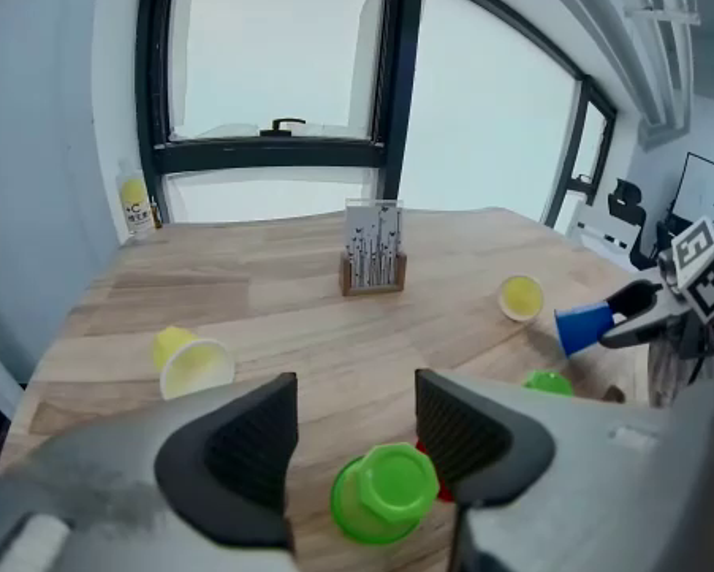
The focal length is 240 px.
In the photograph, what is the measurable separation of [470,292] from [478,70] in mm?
1181

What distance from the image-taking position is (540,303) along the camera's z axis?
0.319 metres

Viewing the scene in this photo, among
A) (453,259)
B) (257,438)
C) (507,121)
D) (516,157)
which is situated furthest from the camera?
(516,157)

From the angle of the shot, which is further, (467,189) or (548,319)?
(467,189)

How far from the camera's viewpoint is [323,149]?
801mm

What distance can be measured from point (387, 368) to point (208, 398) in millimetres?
227

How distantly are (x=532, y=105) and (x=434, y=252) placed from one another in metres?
1.455

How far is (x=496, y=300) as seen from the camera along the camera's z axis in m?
0.392

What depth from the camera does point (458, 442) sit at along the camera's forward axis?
2.71 inches

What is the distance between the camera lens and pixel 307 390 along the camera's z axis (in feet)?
0.789

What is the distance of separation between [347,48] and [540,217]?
1.921m

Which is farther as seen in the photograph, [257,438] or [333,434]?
[333,434]

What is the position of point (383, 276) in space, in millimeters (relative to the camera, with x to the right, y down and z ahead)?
(43, -15, 380)

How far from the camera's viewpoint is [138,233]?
0.436 m

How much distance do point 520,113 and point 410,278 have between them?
144.1 centimetres

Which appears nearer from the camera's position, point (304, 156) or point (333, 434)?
point (333, 434)

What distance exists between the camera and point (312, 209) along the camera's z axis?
3.159 ft

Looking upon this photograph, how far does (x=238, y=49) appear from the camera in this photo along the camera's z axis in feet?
1.731

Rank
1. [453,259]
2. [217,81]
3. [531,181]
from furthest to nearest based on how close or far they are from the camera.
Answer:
[531,181] > [217,81] > [453,259]

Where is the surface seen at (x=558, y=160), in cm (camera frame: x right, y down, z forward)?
(159.1, -92.1, 139.3)

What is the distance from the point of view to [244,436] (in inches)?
2.53

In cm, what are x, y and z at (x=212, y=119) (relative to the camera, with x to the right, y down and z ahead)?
(-51.8, -58.0, 64.6)

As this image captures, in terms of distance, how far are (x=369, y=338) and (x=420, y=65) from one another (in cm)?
108.2
